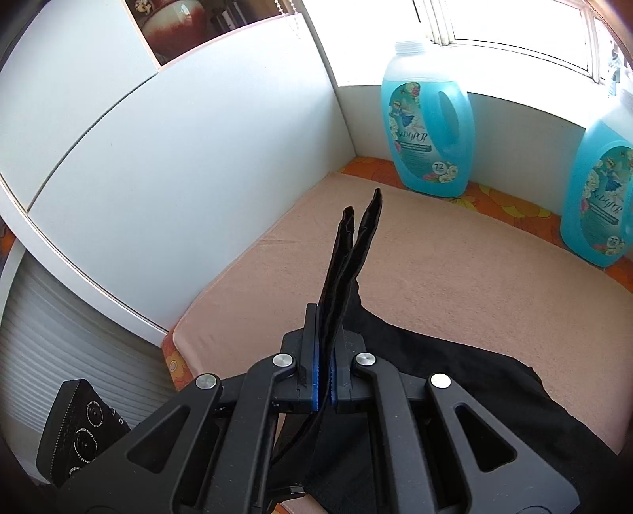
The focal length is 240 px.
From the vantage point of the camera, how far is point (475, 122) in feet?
0.968

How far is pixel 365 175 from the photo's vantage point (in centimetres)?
51.2

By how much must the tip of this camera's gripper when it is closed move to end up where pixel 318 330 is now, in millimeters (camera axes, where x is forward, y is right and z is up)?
(-31, -1, 3)

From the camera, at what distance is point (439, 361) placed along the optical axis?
0.743 feet

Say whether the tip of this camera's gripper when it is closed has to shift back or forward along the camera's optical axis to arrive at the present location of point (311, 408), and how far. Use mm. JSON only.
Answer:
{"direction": "back", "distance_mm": 64}

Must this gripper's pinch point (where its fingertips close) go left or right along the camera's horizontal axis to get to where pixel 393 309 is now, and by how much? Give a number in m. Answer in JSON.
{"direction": "right", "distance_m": 0.095}

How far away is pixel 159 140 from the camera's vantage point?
28.0 cm

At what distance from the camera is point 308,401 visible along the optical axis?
2.53 inches

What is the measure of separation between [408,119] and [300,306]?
33.4 cm

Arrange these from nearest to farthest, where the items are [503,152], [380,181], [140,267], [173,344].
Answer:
[503,152]
[140,267]
[173,344]
[380,181]

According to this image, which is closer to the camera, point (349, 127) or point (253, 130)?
point (253, 130)

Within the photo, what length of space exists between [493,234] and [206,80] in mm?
511

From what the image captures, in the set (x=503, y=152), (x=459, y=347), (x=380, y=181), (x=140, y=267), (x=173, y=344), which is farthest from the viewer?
(x=380, y=181)

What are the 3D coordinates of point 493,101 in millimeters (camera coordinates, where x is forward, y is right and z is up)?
(243, 266, 227)

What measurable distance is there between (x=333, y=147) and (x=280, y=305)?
1.228 feet

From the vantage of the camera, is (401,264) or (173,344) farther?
(173,344)

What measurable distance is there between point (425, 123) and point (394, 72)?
9.3 cm

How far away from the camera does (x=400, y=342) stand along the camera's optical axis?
0.864ft

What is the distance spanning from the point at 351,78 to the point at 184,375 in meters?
0.677

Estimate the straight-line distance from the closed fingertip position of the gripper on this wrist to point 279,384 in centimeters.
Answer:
6.1

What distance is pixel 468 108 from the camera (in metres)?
0.264

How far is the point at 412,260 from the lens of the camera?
33.5 cm

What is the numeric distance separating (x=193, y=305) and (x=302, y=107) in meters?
0.451

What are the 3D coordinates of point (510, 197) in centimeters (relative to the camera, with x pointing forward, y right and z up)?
(33.5, 35.2, 9.8)

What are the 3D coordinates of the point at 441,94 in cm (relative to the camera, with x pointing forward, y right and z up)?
(26.1, 17.5, 22.4)

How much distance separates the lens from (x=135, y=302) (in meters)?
0.349
